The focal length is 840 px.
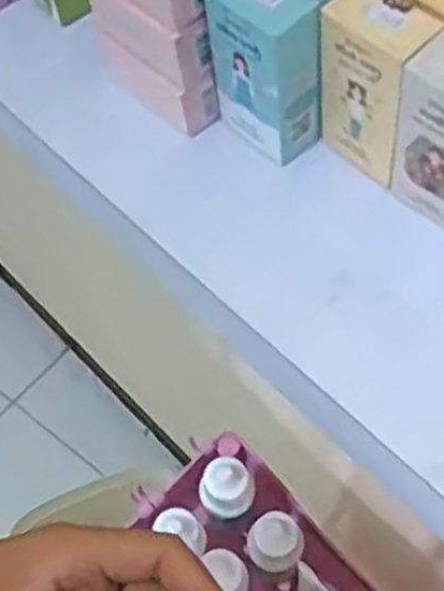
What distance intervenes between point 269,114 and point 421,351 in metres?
0.13

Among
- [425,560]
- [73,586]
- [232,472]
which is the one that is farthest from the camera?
[425,560]

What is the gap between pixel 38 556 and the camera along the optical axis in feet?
1.04

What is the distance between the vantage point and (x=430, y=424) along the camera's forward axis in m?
0.35

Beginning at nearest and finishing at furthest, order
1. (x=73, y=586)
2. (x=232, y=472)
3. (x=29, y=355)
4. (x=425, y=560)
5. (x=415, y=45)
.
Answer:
(x=73, y=586), (x=415, y=45), (x=232, y=472), (x=425, y=560), (x=29, y=355)

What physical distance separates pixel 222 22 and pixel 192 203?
8.9cm

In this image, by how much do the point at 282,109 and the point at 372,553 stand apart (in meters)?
0.64

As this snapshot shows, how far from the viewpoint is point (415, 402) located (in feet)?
1.18

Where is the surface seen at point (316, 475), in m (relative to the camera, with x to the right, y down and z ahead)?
(0.113, 0.216, 0.990)

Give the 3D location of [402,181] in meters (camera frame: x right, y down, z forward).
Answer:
(0.085, -0.053, 0.400)

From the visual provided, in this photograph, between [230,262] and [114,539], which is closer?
[114,539]

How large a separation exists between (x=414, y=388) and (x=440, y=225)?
0.09 m

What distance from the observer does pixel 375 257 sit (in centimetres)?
40.2

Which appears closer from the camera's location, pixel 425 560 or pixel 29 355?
pixel 425 560

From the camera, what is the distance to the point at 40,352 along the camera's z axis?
151.4cm

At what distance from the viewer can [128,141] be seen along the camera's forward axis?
1.532 ft

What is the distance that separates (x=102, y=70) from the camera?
48.9 centimetres

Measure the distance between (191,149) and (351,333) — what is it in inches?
5.41

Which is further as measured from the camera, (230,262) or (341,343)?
(230,262)

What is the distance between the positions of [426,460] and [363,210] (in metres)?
0.13

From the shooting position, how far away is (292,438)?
1.00 m

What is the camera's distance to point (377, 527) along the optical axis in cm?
89.1

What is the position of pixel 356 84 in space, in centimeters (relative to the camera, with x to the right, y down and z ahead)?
(6.0, -9.3, 38.5)
